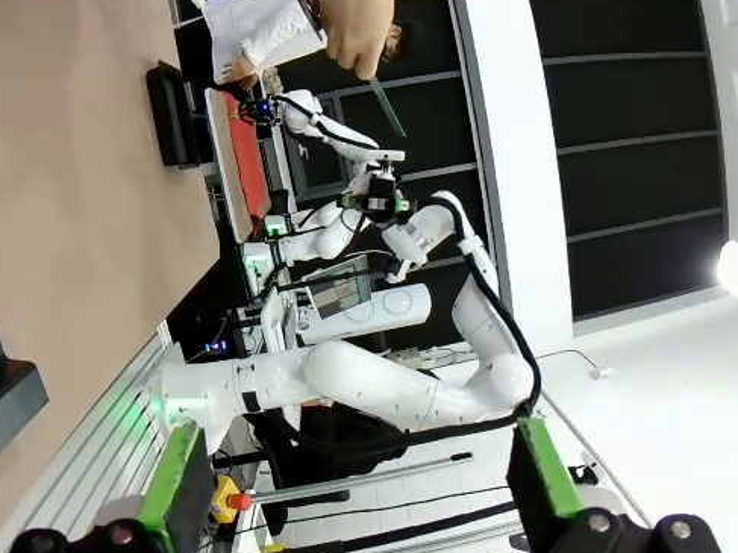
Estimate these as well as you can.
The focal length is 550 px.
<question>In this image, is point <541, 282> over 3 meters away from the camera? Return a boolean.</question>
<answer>True</answer>
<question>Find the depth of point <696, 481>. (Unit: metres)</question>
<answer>3.04 meters</answer>
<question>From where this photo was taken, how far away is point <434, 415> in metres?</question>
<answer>0.95 meters</answer>
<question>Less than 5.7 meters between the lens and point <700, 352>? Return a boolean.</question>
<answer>True</answer>
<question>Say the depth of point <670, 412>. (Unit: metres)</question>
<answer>3.80 meters</answer>
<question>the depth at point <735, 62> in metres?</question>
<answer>4.34 meters</answer>
